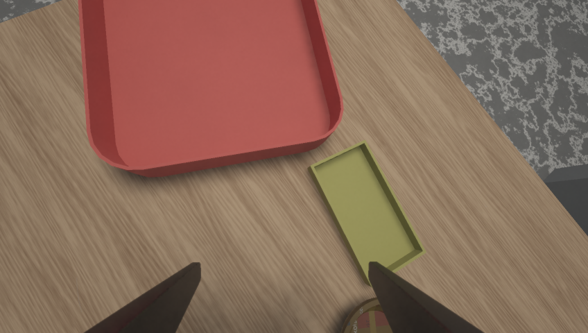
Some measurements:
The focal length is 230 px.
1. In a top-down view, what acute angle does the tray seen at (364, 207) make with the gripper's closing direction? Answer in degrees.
63
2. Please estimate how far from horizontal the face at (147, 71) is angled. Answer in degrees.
0
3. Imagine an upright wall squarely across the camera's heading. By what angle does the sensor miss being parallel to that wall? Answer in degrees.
76
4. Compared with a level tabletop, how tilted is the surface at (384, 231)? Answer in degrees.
0
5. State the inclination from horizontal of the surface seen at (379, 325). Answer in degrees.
0
